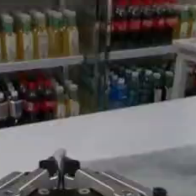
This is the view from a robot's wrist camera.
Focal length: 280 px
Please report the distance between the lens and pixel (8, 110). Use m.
Approximately 1.235 meters
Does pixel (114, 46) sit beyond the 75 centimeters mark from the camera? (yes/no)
Yes
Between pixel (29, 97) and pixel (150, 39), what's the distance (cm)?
Approximately 69.5 centimeters
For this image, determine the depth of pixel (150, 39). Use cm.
Approximately 151.0 centimeters
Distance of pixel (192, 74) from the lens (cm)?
Approximately 166.9 centimeters
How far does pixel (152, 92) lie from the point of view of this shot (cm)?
Approximately 158.9 centimeters
